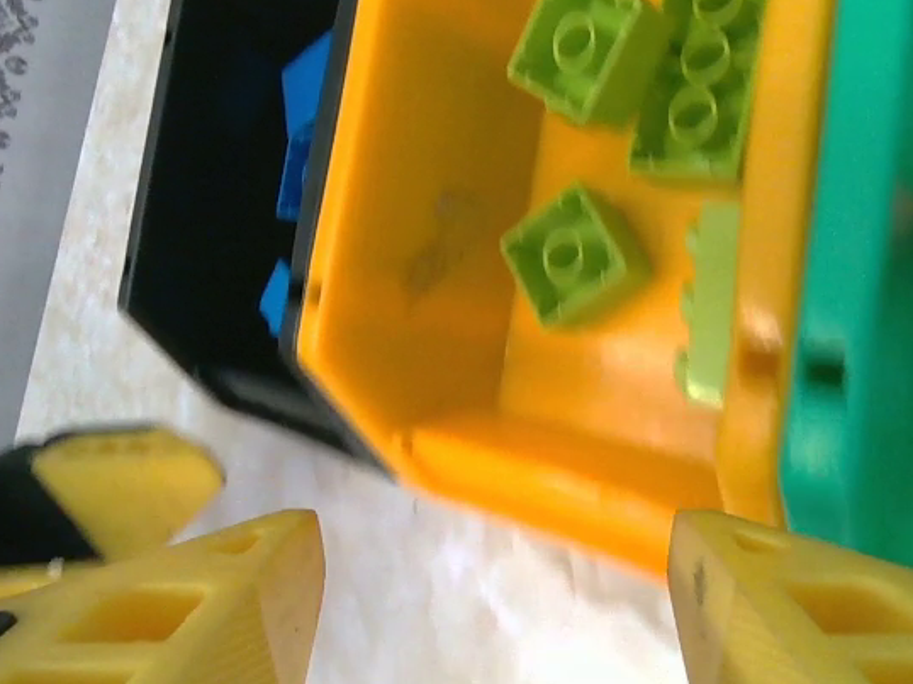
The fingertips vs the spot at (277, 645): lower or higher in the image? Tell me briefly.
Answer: The fingertips are higher in the image.
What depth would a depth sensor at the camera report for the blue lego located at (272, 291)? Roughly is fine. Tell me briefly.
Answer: Somewhere near 24 centimeters.
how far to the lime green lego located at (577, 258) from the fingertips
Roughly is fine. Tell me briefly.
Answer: That's about 12 centimeters.
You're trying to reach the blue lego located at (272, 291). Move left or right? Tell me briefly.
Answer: Looks like left.
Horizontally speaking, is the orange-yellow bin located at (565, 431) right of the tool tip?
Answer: yes
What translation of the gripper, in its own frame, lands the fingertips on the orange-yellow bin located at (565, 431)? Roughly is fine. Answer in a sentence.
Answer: The gripper should go 2 centimeters right, 6 centimeters down and 10 centimeters forward.
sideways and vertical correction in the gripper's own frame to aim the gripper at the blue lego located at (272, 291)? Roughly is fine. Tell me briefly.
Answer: You'd move 8 centimeters left and 3 centimeters down.
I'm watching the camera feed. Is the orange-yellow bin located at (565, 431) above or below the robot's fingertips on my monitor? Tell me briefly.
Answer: The orange-yellow bin located at (565, 431) appears above the robot's fingertips in the picture.
